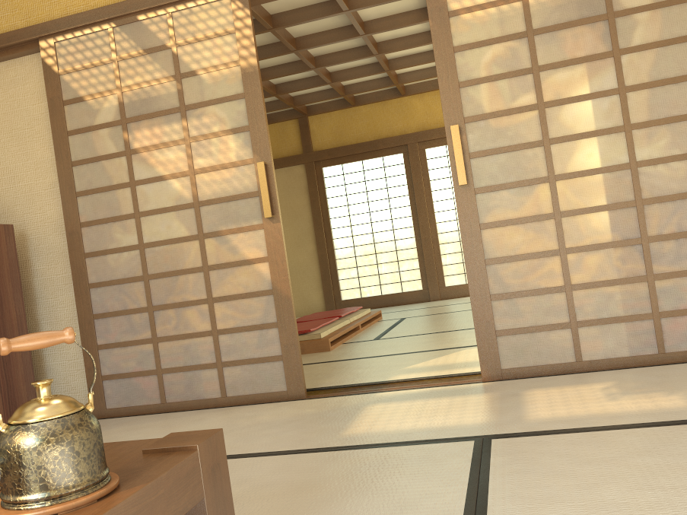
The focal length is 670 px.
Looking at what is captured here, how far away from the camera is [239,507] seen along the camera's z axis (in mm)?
2025

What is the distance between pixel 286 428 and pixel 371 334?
3.36 metres

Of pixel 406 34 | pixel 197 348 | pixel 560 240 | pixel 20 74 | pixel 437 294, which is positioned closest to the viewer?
pixel 560 240

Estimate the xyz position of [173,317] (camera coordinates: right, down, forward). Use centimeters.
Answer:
(-96, 34, 380)

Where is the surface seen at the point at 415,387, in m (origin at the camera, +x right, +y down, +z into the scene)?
(0.37, 0.67, 3.47)

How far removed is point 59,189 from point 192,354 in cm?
126

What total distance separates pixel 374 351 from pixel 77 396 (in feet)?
6.86

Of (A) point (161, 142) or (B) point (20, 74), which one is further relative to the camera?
(B) point (20, 74)

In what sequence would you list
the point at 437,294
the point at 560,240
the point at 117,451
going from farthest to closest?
1. the point at 437,294
2. the point at 560,240
3. the point at 117,451

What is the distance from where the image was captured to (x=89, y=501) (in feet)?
3.67

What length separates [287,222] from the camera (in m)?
9.93

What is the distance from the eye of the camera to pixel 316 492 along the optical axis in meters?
2.06

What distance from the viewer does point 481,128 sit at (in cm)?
339

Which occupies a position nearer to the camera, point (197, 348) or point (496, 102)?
point (496, 102)

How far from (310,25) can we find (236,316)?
3.86 meters

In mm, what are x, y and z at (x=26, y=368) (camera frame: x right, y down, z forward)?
(-1827, 640, 3862)

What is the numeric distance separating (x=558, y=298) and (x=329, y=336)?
8.70 feet

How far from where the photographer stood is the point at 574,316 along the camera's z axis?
330 cm

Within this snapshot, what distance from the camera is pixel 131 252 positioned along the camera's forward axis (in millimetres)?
3851

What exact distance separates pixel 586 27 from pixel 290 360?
2243mm

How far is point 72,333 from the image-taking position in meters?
1.21

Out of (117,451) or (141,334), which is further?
(141,334)

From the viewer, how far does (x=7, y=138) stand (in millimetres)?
4143
